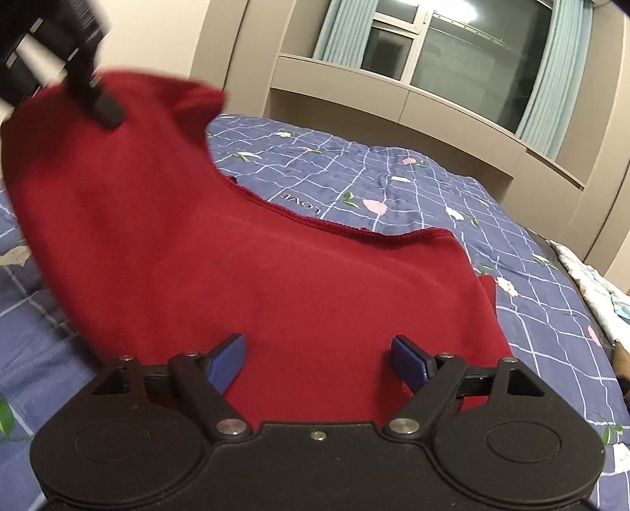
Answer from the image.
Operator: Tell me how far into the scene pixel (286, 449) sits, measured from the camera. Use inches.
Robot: 2.0 in
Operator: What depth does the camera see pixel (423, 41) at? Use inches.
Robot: 59.1 in
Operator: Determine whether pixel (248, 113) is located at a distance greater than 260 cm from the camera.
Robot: No
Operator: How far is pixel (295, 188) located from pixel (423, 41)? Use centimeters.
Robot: 200.1 cm
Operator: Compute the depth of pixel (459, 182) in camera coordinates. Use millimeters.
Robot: 827 mm
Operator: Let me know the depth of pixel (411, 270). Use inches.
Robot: 9.6 in
